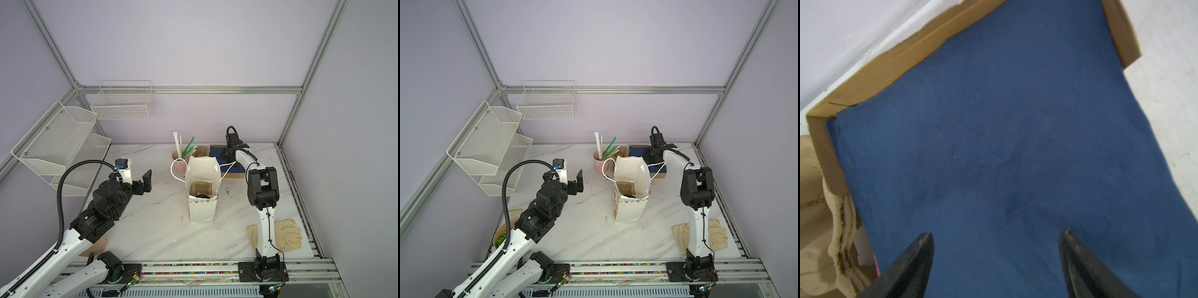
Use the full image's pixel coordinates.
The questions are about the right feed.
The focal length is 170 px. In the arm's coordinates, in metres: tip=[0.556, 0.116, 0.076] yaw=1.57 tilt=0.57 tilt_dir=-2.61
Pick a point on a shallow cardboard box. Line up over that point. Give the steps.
Shallow cardboard box: pixel (888, 69)
Spot straight below the gripper: (1010, 209)
Error right in the image ≈ -0.113 m
Error up in the image ≈ 0.118 m
Image right, in the arm's axes = (cos(yaw), sin(yaw)) = (cos(1.57), sin(1.57)) = (0.001, 1.000)
Image up, in the arm's axes = (-sin(yaw), cos(yaw)) = (-1.000, 0.001)
Move = error right × image right + error up × image up = -0.113 × (0.001, 1.000) + 0.118 × (-1.000, 0.001) = (-0.118, -0.113) m
Goal = tip + move = (0.556, 0.116) + (-0.118, -0.113) = (0.438, 0.003) m
Distance to move = √((-0.118)² + (-0.113)²) = 0.163 m
Lined up before moving (within 0.02 m)? 0.163 ≥ 0.02, so no
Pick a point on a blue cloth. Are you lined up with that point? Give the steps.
Blue cloth: pixel (1004, 129)
Spot straight below the gripper: (1010, 209)
Error right in the image ≈ -0.004 m
Error up in the image ≈ 0.063 m
Image right, in the arm's axes = (cos(yaw), sin(yaw)) = (cos(1.57), sin(1.57)) = (0.001, 1.000)
Image up, in the arm's axes = (-sin(yaw), cos(yaw)) = (-1.000, 0.001)
Move = error right × image right + error up × image up = -0.004 × (0.001, 1.000) + 0.063 × (-1.000, 0.001) = (-0.063, -0.004) m
Goal = tip + move = (0.556, 0.116) + (-0.063, -0.004) = (0.493, 0.112) m
Distance to move = √((-0.063)² + (-0.004)²) = 0.063 m
Lined up (within 0.02 m)? 0.063 ≥ 0.02, so no
